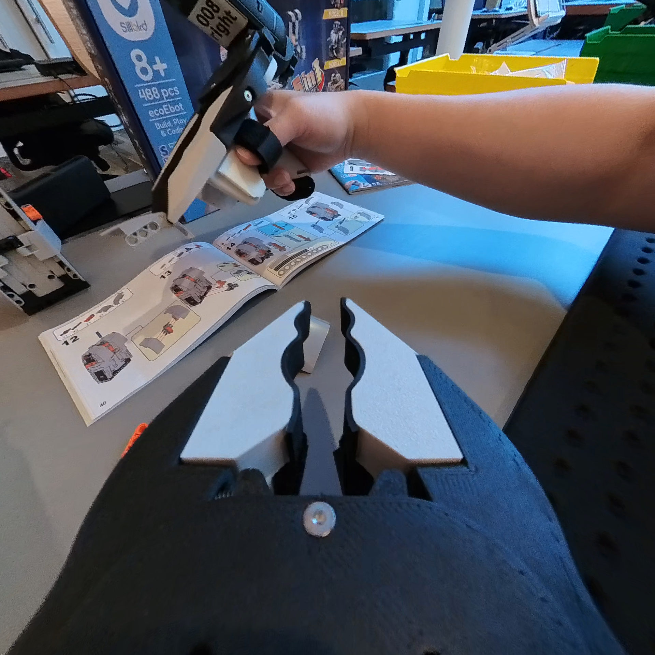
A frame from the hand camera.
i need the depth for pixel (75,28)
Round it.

10 inches

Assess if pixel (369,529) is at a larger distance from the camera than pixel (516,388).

no

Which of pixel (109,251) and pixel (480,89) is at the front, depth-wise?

pixel (109,251)

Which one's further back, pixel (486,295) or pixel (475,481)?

pixel (486,295)

